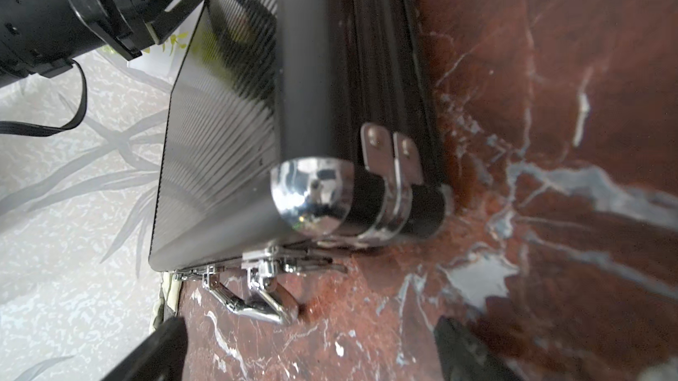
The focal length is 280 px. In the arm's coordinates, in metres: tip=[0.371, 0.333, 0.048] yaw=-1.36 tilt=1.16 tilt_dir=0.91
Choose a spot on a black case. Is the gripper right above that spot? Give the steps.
Black case: at (302, 159)
Spot straight below the gripper: (389, 319)
Offset right in the image ≈ 0.034 m (measured parallel to the ground, though from here the point appears left of the landing spot)
Offset up in the image ≈ 0.042 m
Image right, in the arm's axes = (cos(yaw), sin(yaw)) = (cos(-1.36), sin(-1.36)) = (0.209, -0.978)
Image up, in the arm's axes = (-sin(yaw), cos(yaw)) = (0.978, 0.209)
Move = offset right × image right + offset up × image up = 0.034 × (0.209, -0.978) + 0.042 × (0.978, 0.209) = (0.048, -0.024) m
Target = tip + move = (0.371, 0.333) + (0.048, -0.024) = (0.419, 0.309) m
Length of the move = √(0.048² + (-0.024)²) = 0.054 m
Lined up (within 0.02 m)? 0.054 ≥ 0.02, so no
